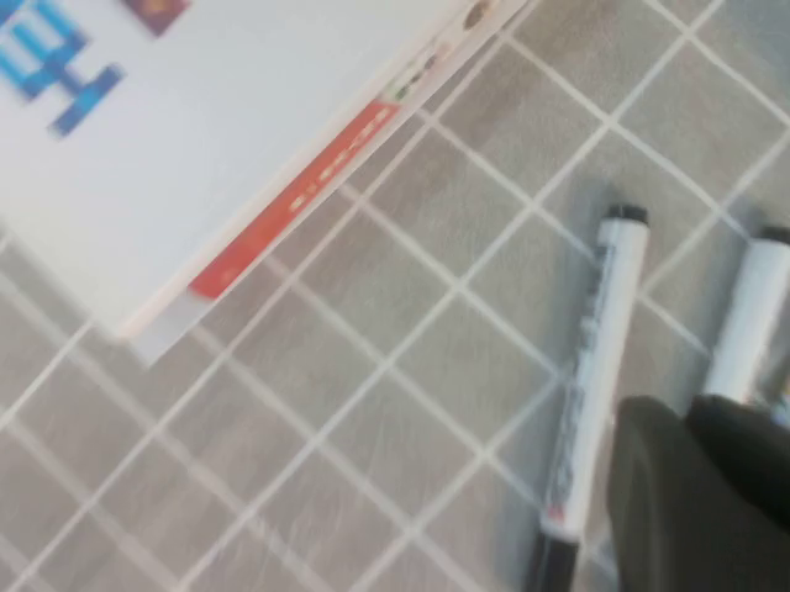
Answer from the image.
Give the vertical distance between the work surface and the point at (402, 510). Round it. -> 0cm.
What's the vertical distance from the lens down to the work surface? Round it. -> 27cm.
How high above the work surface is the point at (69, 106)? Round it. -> 3cm.
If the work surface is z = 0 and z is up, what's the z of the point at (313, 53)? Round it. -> 3cm.
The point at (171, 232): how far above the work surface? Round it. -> 3cm.
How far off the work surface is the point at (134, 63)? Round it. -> 3cm.
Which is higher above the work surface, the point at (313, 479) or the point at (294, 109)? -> The point at (294, 109).
